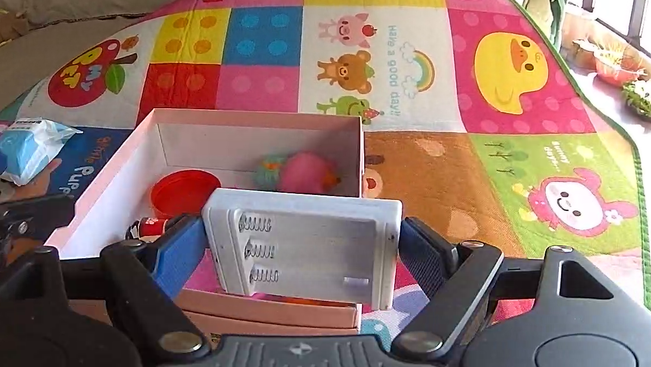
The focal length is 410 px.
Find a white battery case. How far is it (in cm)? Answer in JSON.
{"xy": [312, 247], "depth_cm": 12.7}
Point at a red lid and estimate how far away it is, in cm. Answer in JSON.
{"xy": [185, 188], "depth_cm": 36.1}
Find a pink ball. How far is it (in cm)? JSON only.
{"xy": [306, 171], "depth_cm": 34.6}
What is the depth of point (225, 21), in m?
0.547
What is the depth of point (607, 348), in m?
0.044
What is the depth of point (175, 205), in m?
0.346
